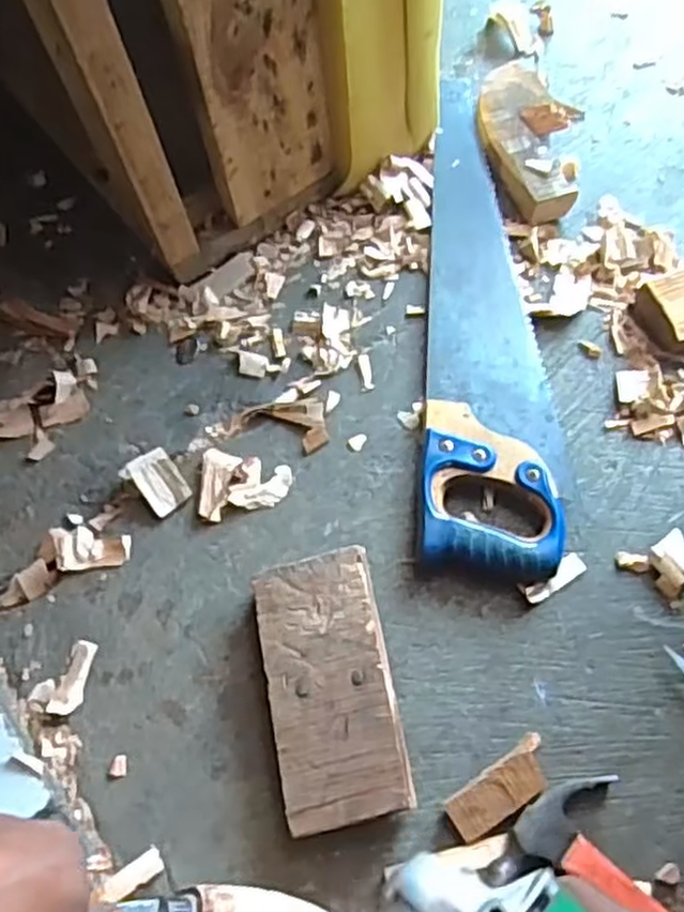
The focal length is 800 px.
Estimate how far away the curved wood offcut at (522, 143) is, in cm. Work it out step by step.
Opposite edges: (504, 63), (543, 223)
Real size ~ 15.2 cm
Size in pixels = sqrt((543 - 504)**2 + (223 - 63)**2) = 165 px
Distance = focal length * real size / size in pixels = 800 * 15.2 / 165 = 73.7 cm
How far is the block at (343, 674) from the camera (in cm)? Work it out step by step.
Opposite edges: (300, 559), (355, 824)
Real size ~ 18.3 cm
Size in pixels = sqrt((355 - 300)**2 + (824 - 559)**2) = 271 px
Distance = focal length * real size / size in pixels = 800 * 18.3 / 271 = 54.0 cm
